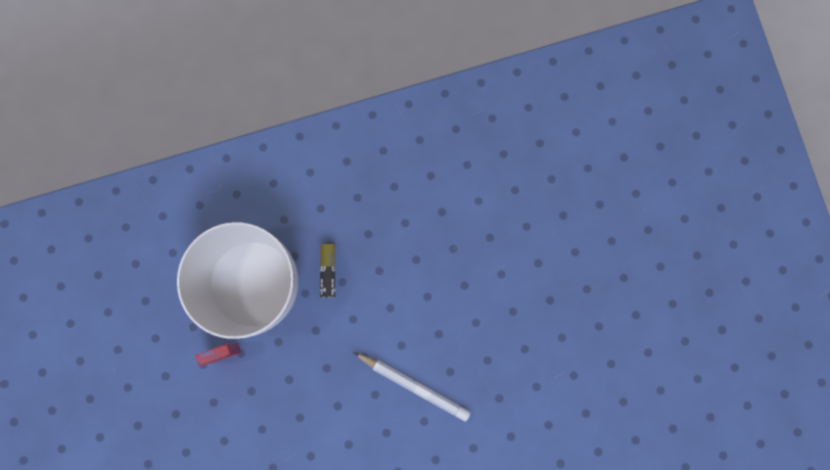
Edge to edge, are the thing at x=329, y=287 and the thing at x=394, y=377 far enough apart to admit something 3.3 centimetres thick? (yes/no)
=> yes
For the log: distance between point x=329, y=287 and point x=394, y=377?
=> 10.2 centimetres
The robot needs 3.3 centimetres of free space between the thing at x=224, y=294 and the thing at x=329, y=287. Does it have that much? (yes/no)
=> no
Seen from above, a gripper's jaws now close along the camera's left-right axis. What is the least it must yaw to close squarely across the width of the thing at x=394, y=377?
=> 60°
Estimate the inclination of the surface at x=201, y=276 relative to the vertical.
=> 10°
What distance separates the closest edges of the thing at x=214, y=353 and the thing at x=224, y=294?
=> 0.8 centimetres
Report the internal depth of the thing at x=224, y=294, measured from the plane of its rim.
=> 7.7 centimetres
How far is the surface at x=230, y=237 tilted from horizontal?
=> 82°
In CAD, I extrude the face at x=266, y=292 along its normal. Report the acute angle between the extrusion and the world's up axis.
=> 0°
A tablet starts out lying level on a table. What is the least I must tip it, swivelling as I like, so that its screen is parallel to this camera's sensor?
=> 6°
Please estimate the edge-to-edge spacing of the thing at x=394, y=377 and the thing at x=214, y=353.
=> 10.3 centimetres
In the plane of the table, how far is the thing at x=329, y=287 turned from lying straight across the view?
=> 90°
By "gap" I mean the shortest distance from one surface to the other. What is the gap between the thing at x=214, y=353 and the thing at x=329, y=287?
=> 8.7 centimetres
